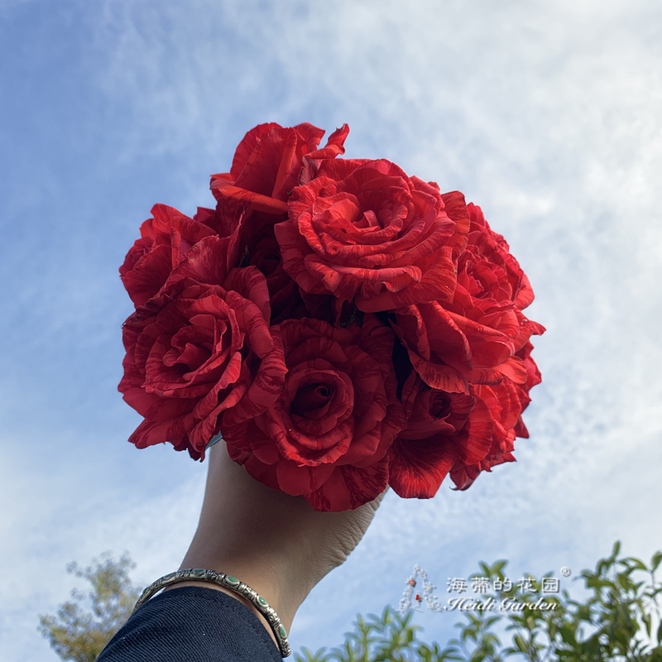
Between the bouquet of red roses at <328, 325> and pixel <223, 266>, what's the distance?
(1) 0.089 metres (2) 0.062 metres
2
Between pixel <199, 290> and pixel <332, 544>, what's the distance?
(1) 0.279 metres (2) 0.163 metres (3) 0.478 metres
2
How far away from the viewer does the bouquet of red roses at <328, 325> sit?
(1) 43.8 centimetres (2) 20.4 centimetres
1
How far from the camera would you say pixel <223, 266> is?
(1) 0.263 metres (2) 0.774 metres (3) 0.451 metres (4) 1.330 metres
3
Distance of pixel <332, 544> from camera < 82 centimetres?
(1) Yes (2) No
1
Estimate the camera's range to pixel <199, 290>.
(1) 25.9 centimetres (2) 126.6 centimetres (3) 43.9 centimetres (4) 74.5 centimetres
3
